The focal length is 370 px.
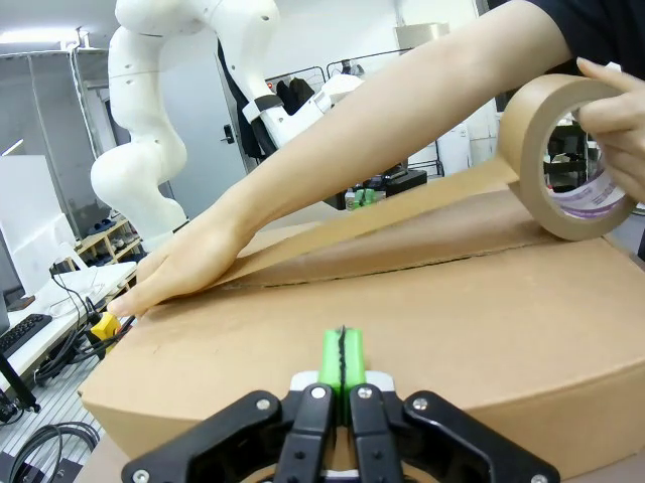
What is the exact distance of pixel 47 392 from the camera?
57.6 cm

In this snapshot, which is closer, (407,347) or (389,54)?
(407,347)

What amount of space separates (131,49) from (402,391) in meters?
0.688

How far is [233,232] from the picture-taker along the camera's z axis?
0.267m

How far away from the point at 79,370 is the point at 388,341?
30.20 inches

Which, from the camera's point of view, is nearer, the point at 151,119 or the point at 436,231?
the point at 436,231

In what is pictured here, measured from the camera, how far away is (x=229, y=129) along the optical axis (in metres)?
3.583

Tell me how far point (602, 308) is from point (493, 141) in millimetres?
4078

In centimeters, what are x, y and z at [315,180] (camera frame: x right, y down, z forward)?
(-0.5, -5.3, 26.6)

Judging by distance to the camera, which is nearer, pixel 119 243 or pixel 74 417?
pixel 74 417

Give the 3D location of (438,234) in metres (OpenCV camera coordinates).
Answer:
(0.089, -0.012, 0.266)

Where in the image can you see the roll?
[564, 171]

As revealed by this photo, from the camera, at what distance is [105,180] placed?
544 mm

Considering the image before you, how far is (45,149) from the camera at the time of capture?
233.3 centimetres

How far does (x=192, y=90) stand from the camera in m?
3.413

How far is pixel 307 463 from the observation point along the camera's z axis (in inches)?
3.07

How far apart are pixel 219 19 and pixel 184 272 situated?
442 millimetres

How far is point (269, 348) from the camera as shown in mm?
193

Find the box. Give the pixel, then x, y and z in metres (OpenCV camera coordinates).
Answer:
(484, 321), at (0.082, 0.036, 0.168)
